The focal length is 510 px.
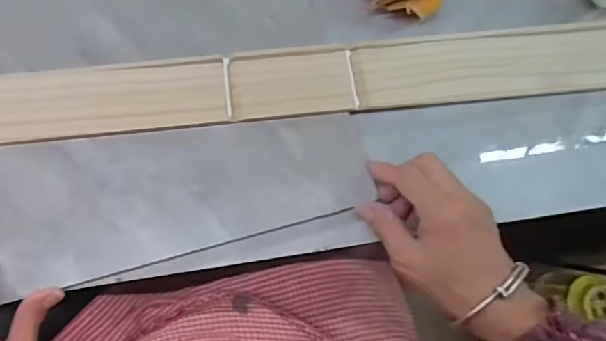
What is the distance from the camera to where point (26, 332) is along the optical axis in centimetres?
33.5

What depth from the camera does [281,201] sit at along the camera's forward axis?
15.48 inches

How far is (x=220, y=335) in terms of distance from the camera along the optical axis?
0.397 m

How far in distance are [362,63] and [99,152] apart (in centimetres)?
22.3

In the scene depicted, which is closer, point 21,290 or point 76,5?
point 21,290

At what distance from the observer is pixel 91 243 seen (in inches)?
14.49

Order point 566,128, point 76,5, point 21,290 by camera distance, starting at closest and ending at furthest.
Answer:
point 21,290 → point 76,5 → point 566,128

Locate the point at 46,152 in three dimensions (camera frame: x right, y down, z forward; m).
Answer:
(-0.205, -0.014, 0.375)

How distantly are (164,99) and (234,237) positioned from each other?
0.119 metres

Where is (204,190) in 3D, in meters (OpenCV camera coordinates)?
(-0.077, 0.015, 0.382)

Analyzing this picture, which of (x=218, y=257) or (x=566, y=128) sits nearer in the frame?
(x=218, y=257)

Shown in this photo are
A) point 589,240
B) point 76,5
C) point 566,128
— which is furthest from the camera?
point 589,240

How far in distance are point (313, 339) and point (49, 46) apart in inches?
12.41

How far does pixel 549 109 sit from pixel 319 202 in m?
0.216

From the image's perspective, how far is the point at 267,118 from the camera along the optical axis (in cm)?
40.3

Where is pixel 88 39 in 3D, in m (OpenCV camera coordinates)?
(-0.175, -0.106, 0.382)

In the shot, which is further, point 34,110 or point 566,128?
point 566,128

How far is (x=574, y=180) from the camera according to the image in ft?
1.441

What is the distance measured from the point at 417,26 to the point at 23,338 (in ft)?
1.282

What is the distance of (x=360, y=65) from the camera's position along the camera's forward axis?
0.422 metres

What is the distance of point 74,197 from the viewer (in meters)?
0.372

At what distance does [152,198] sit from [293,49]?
6.57 inches

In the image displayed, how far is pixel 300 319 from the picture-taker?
0.434 m
